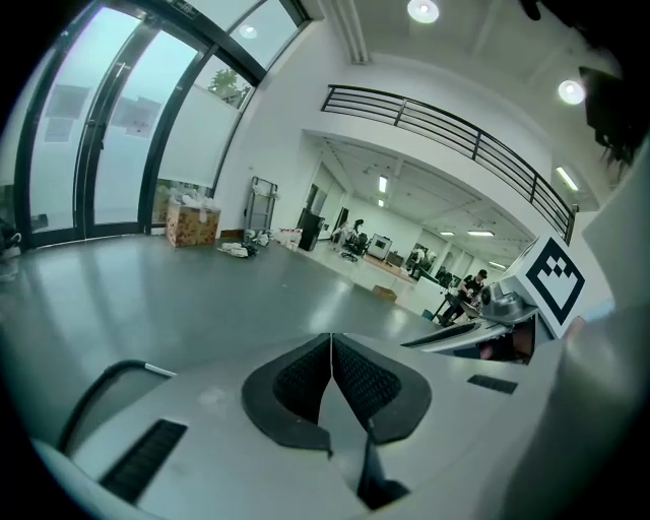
(1) Compute the depth of point [444, 179] in camera coordinates. (in m)
Solution: About 2.45 meters
(2) Range to point [387, 136]? (in m)
Solution: About 2.03 meters
(3) Quick one: depth of point [206, 172]? (in m)
Solution: About 1.67 meters
(4) What's the z-distance of point [340, 135] from the camera? (in m)
Solution: About 2.27 meters
(5) Which is farther away in this picture, point [333, 191] or point [287, 217]?
Solution: Point [333, 191]
